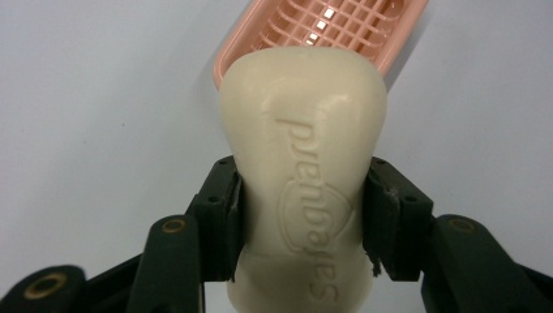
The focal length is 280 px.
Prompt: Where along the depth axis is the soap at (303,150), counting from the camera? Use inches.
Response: The distance from the camera to the soap at (303,150) is 3.0 inches.

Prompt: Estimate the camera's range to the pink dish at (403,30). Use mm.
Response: The camera is separated from the pink dish at (403,30) by 160 millimetres.

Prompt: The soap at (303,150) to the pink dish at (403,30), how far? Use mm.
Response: Measured in 3D, the distance from the soap at (303,150) to the pink dish at (403,30) is 127 millimetres.

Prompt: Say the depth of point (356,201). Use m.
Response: Looking through the camera, point (356,201) is about 0.086 metres away.

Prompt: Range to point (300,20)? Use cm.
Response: Point (300,20) is at a depth of 18.3 centimetres.

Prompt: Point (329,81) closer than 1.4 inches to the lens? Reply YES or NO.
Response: NO.

